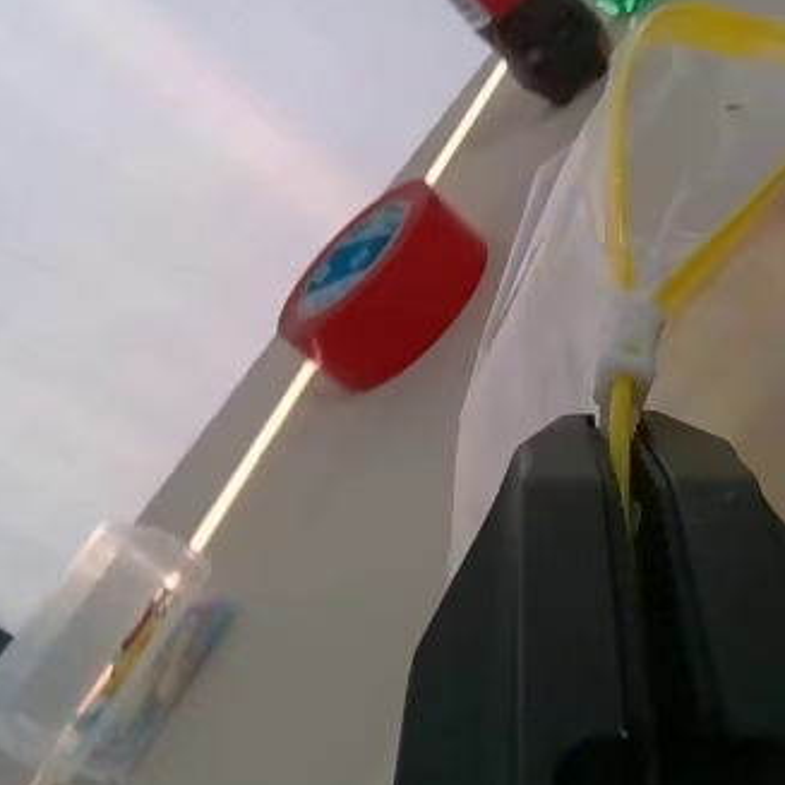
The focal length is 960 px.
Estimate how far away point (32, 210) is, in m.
0.758
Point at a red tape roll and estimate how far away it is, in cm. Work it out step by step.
Location: (399, 274)
Edge pixels: (316, 359), (457, 218)
Apparent size = sqrt((457 - 316)**2 + (359 - 218)**2) = 199 px
True size ~ 10.0 cm
Depth = focal length * true size / apparent size = 960 * 10.0 / 199 = 48.2 cm
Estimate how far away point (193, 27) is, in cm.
80.8
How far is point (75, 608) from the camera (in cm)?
44.7
